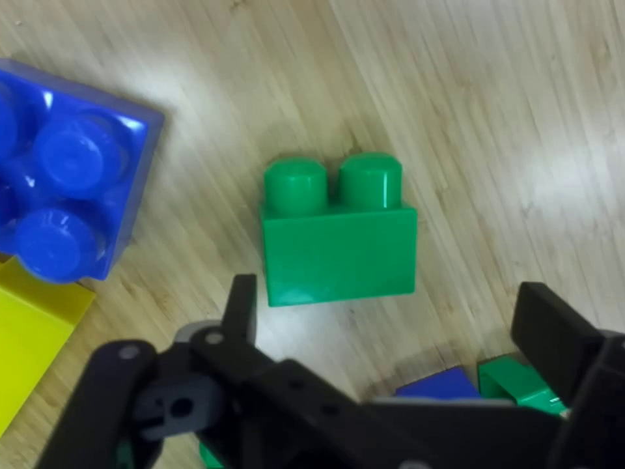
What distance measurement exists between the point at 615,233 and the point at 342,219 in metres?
0.151

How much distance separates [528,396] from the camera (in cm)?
22.4

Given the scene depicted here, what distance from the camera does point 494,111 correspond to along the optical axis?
0.215 metres

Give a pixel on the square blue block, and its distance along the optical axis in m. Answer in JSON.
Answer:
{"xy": [27, 167], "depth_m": 0.155}

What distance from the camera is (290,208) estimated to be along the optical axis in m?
0.185

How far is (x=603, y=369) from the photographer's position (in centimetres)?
10.1

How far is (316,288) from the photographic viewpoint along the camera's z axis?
0.194 metres

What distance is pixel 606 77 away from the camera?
21.8 centimetres

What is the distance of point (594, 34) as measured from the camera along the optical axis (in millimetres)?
211

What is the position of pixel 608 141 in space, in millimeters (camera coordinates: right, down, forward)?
(138, -44, 227)

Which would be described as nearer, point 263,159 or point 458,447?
point 458,447

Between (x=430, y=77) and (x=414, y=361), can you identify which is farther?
(x=414, y=361)

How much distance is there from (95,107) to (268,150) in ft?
0.238

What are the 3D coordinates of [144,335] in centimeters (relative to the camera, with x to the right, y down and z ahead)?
(-8.0, 4.8, 22.5)

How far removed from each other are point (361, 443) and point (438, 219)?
0.166m

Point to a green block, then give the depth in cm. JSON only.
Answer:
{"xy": [339, 255], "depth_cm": 19.2}

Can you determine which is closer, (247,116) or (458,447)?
(458,447)

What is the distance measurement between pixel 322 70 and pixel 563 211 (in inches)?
5.33

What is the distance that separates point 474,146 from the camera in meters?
0.219
